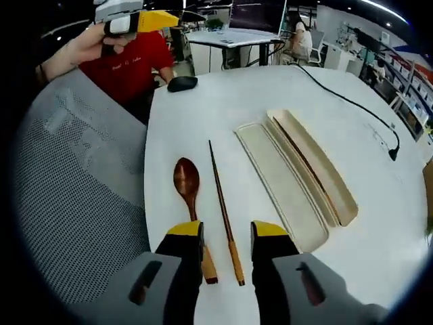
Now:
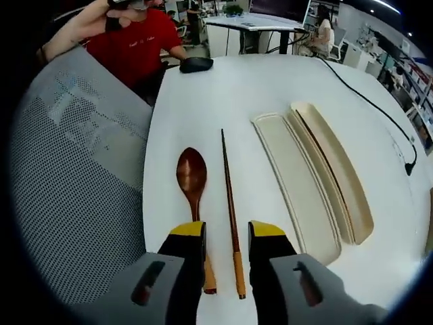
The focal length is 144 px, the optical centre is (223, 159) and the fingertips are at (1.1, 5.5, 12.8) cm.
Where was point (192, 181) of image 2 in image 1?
[187, 185]
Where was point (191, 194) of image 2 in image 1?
[187, 196]
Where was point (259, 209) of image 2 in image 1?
[248, 206]
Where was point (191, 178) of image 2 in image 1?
[187, 182]
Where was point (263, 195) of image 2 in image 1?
[250, 194]
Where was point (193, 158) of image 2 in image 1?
[186, 166]
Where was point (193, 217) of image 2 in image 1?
[191, 216]
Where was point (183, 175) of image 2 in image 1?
[179, 181]
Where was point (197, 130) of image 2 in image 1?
[187, 143]
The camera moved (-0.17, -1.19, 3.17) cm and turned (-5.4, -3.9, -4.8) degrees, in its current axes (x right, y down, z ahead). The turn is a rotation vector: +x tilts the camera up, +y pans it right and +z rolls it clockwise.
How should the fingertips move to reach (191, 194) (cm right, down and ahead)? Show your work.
Same point in image 1: (187, 196)
Lens distortion: small
With the camera's turn undone = (187, 196) rotated by (5.4, 3.9, 4.8) degrees = (196, 179)
Shift in y = 179 - 194 = -15 px
Pixels from centre = 179 - 159 = 20 px
Depth = (focal length * move down - pixels from centre * move ahead) / shift = (144 * (-1.19) - 20 * 3.17) / (-15) = (-171.36 - 63.4) / (-15) = -234.76 / (-15) = 15.7 cm
Right of the camera ~ -3.7 cm
Down from the camera ~ 4.0 cm
Offset = (right, down, depth) - fingertips = (-3.7, 4.0, 15.7) - (1.1, 5.5, 12.8) = (-4.8, -1.5, 2.9) cm
Between the fingers? no
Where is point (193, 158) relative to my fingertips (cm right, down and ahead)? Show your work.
Same point in image 1: (186, 166)
Lens distortion: small
With the camera's turn undone = (186, 166) rotated by (5.4, 3.9, 4.8) degrees = (196, 150)
Shift in y = 150 - 158 = -8 px, too small to triangulate
Depth by eye ~ 18.2 cm
Right of the camera = (x - centre x) * depth / focal length = (193 - 223) * 18.2 / 144 = -3.8 cm
Down from the camera = (y - centre y) * depth / focal length = (158 - 159) * 18.2 / 144 = -0.1 cm
Offset = (right, down, depth) - fingertips = (-3.8, -0.1, 18.2) - (1.1, 5.5, 12.8) = (-4.9, -5.6, 5.4) cm
Between the fingers? no
